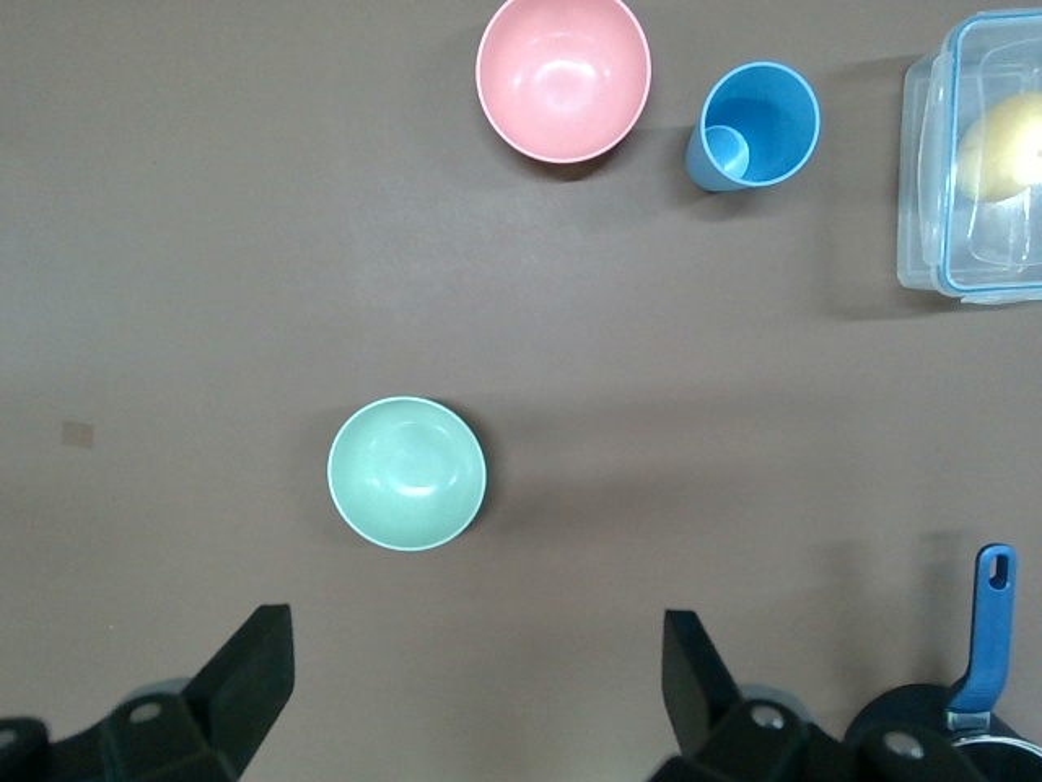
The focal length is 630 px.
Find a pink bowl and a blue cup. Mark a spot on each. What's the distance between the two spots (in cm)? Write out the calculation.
Pink bowl: pixel (562, 69), depth ≈ 52.6 cm
Blue cup: pixel (754, 137), depth ≈ 52.2 cm
Gap across the image ≈ 17.0 cm
Depth gap = 52.6 - 52.2 = 0.4 cm
Distance = √(gap across the image² + depth gap²) = √(17.0² + 0.4²) = 17.0 cm
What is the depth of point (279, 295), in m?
0.57
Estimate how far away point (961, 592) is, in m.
0.59
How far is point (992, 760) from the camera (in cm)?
52.8
